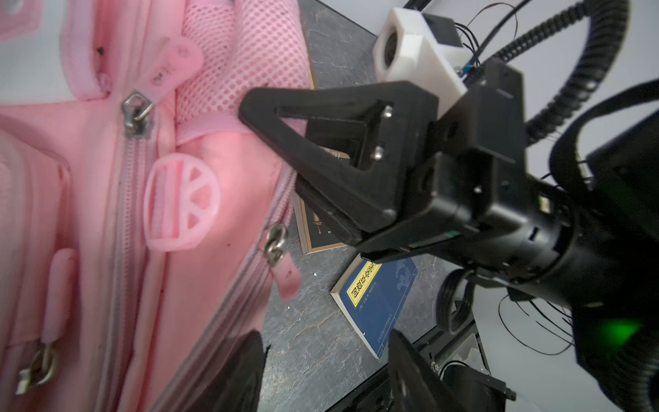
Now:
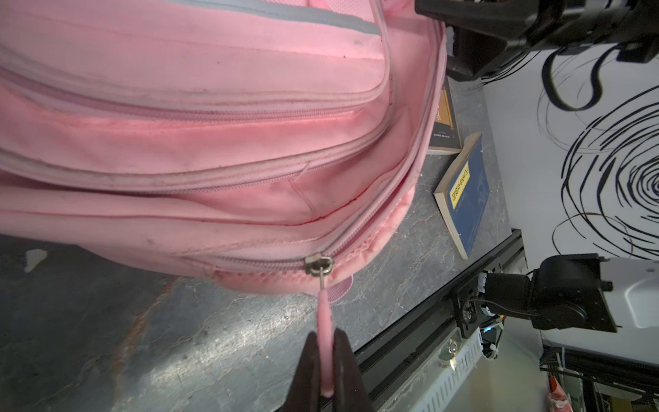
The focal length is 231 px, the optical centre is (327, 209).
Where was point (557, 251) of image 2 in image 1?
[505, 328]
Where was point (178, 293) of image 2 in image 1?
out of view
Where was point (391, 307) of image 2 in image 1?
out of view
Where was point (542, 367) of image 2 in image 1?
out of view
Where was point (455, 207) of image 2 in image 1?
[358, 303]
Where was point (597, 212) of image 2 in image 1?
hidden
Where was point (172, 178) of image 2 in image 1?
out of view
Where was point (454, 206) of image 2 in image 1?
[356, 303]
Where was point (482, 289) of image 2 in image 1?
[394, 396]
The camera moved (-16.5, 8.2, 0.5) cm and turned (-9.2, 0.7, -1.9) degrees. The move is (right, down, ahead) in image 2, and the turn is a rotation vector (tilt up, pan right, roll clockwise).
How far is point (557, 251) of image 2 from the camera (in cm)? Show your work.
Same point in image 1: (505, 328)
Lens distortion: small, but non-square pixels can throw off triangulation
Depth ≈ 55.2 cm
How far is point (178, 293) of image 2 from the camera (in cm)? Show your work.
Same point in image 1: out of view, so can't triangulate
Depth ≈ 14.6 cm
